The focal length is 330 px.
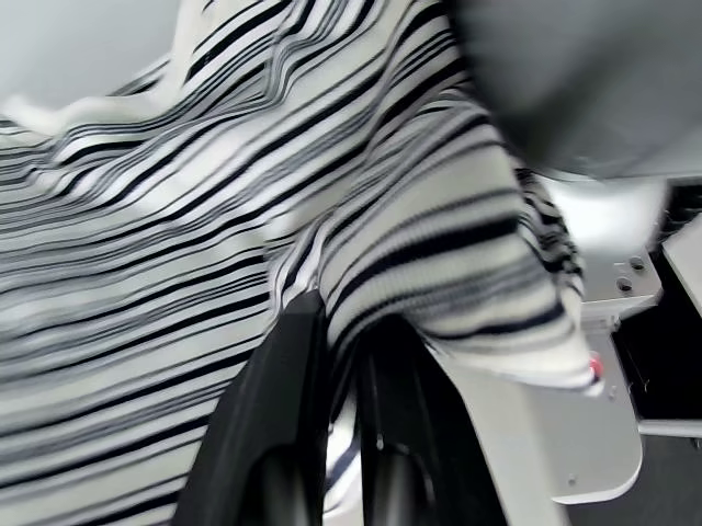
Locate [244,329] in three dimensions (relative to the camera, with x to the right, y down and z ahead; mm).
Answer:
(-42, 18, 128)

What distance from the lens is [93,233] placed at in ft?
0.490

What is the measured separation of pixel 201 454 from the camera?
0.184ft

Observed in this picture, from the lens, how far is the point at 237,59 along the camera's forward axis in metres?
0.139

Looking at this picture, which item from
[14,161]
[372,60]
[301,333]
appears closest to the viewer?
[301,333]

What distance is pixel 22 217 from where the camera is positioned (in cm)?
15.6

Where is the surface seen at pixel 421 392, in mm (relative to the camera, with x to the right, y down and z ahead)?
(12, 20, 60)

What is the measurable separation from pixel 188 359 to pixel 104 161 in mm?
108

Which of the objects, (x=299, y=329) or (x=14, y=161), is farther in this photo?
(x=14, y=161)

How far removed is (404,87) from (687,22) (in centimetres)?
7.4

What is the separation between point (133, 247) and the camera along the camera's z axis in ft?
0.475

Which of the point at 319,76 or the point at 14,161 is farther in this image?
the point at 14,161

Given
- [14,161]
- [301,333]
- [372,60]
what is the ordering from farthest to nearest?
[14,161], [372,60], [301,333]

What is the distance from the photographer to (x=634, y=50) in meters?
0.094

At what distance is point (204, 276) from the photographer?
0.446ft

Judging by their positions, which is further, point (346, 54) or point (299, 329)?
point (346, 54)

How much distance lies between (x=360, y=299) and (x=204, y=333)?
8.7cm

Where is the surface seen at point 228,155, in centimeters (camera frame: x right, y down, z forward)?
(-5.1, -5.2, 13.5)

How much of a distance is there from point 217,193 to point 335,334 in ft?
0.330

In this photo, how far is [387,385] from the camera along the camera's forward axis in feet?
0.198

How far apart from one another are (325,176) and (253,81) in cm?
5.4

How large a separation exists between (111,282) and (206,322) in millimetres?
48

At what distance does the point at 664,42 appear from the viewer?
0.089 meters
